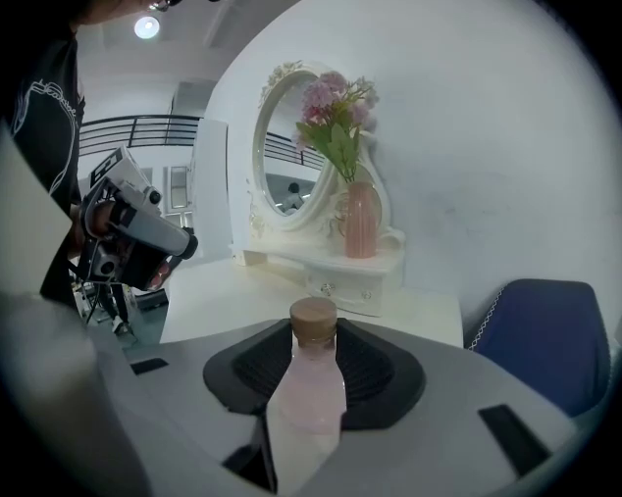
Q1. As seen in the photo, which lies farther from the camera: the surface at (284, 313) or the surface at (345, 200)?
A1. The surface at (345, 200).

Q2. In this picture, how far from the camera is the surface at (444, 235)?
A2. 23.2 centimetres.

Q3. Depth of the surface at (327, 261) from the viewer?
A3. 25.7 centimetres.

